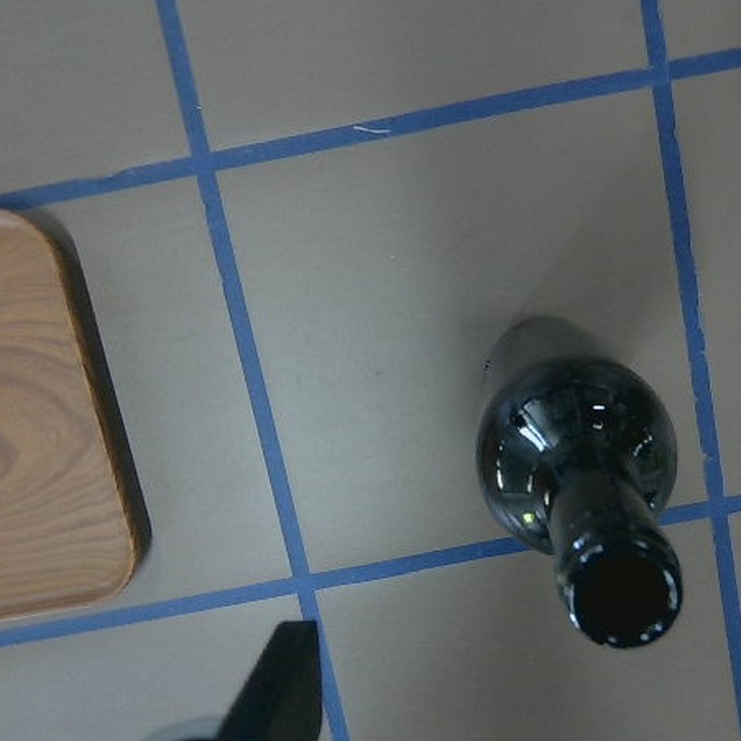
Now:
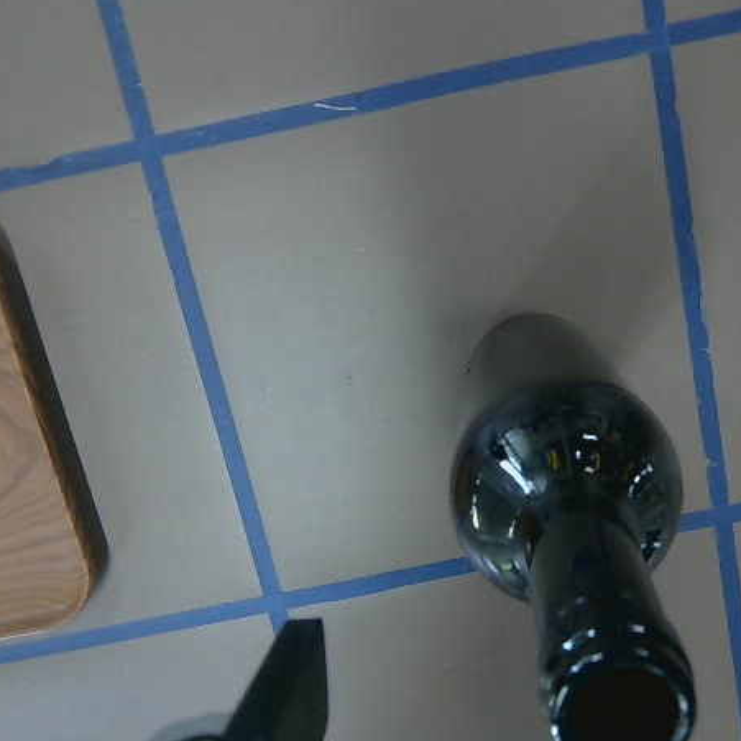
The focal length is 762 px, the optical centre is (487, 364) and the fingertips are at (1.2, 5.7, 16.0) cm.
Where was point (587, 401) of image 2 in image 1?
[596, 377]
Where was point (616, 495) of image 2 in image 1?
[621, 450]
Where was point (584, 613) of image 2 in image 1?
[590, 523]
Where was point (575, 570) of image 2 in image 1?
[584, 497]
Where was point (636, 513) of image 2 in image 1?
[637, 469]
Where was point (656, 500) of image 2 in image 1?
[654, 466]
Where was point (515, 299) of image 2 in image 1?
[529, 304]
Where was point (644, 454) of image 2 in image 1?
[646, 425]
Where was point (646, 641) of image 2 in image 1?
[643, 537]
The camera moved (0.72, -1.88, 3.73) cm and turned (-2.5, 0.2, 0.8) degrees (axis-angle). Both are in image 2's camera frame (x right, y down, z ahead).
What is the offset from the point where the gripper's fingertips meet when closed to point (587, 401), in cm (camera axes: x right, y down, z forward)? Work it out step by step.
Match in image 1: (596, 377)
Lens distortion: small
With the camera's turn undone = (596, 377) rotated by (2.5, -0.2, -0.8) degrees = (593, 342)
Shift in y = 342 - 401 = -59 px
Pixels from centre = 342 - 364 = -22 px
Depth = (focal length · move down - pixels from centre · move ahead) / shift = (762 · (-1.88) - (-22) · 3.73) / (-59) = (-1432.56 - (-82.06)) / (-59) = -1350.5 / (-59) = 22.9 cm
Right of the camera = (x - centre x) · depth / focal length = (587 - 487) · 22.9 / 762 = 3.0 cm
Down from the camera = (y - centre y) · depth / focal length = (401 - 364) · 22.9 / 762 = 1.1 cm
Offset = (right, down, depth) - fingertips = (3.0, 1.1, 22.9) - (1.2, 5.7, 16.0) = (1.8, -4.6, 6.9) cm
Between the fingers? no
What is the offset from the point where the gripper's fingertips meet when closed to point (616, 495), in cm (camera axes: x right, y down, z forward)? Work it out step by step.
Match in image 1: (621, 450)
Lens distortion: small
With the camera's turn undone = (621, 450) rotated by (2.5, -0.2, -0.8) degrees = (619, 415)
Shift in y = 415 - 495 = -80 px
Pixels from centre = 415 - 364 = 51 px
Depth = (focal length · move down - pixels from centre · move ahead) / shift = (762 · (-1.88) - 51 · 3.73) / (-80) = (-1432.56 - 190.23) / (-80) = -1622.79 / (-80) = 20.3 cm
Right of the camera = (x - centre x) · depth / focal length = (616 - 487) · 20.3 / 762 = 3.4 cm
Down from the camera = (y - centre y) · depth / focal length = (495 - 364) · 20.3 / 762 = 3.5 cm
Offset = (right, down, depth) - fingertips = (3.4, 3.5, 20.3) - (1.2, 5.7, 16.0) = (2.2, -2.2, 4.3) cm
Between the fingers? no
